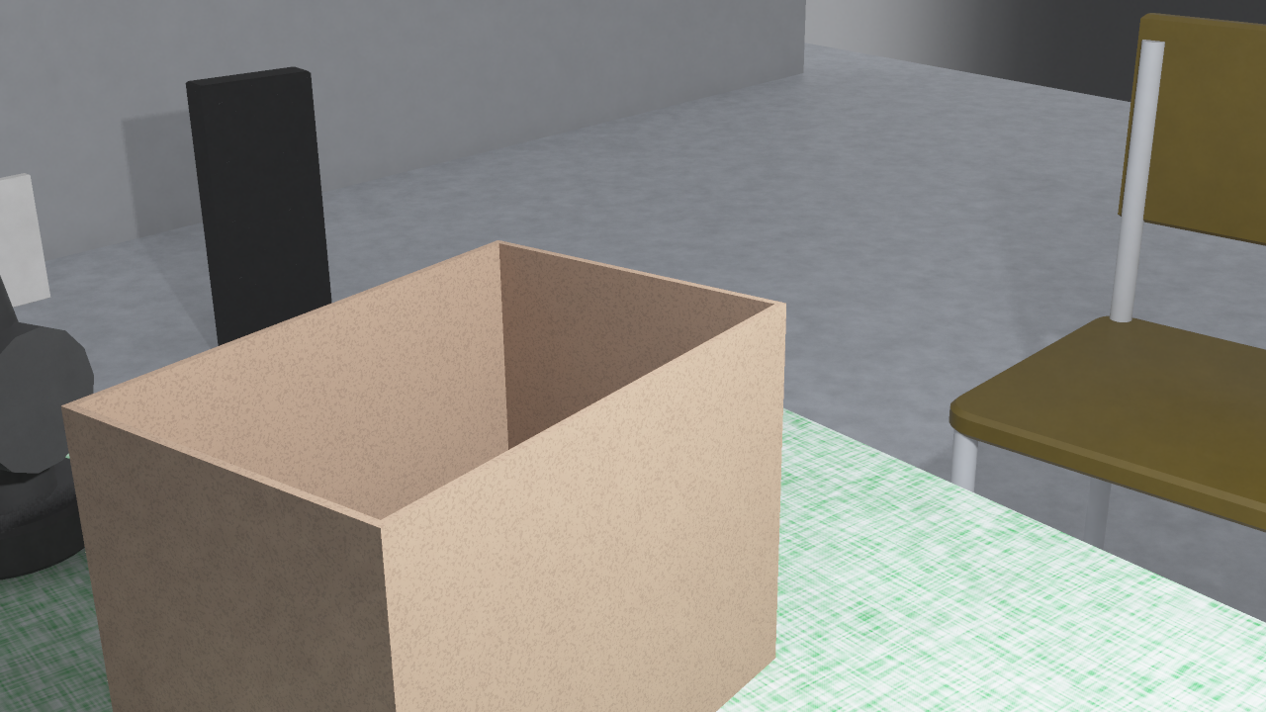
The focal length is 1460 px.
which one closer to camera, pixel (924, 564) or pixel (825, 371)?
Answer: pixel (924, 564)
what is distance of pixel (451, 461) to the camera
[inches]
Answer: 34.8
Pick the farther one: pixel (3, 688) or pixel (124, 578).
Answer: pixel (3, 688)
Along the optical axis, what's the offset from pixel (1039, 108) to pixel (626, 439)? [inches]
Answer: -178.0
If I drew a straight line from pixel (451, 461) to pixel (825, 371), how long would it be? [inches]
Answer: 83.9
